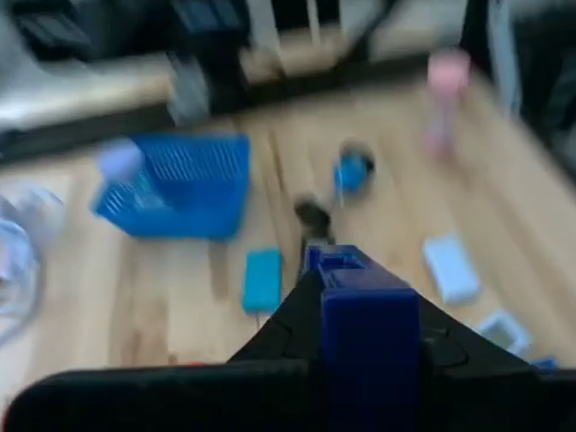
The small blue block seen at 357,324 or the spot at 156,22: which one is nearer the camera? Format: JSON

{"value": "small blue block seen at 357,324"}

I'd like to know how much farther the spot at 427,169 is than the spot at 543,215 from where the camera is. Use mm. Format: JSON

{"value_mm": 64}

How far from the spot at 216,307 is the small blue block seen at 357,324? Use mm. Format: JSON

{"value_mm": 345}

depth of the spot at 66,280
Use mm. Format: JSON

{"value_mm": 439}

